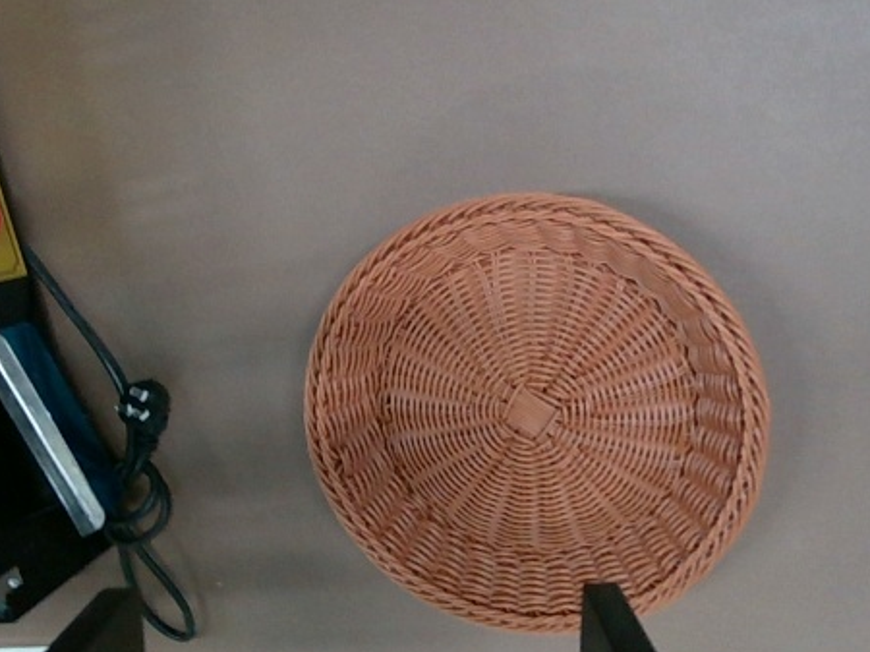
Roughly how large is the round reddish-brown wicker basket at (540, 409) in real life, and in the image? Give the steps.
Real size ≈ 29.0 cm
Edge pixels: (315, 464), (757, 357)
Apparent size = √((757 − 315)² + (464 − 357)²) = 455 px
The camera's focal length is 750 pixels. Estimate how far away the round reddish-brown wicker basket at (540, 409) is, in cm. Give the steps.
Depth = focal length × real size ÷ apparent size = 750 × 29.0 ÷ 455 = 47.8 cm
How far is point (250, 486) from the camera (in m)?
0.593
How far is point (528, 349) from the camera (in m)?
0.506
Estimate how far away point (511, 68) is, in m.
0.474
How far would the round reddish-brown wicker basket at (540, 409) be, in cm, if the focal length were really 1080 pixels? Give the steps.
Depth = focal length × real size ÷ apparent size = 1080 × 29.0 ÷ 455 = 68.8 cm
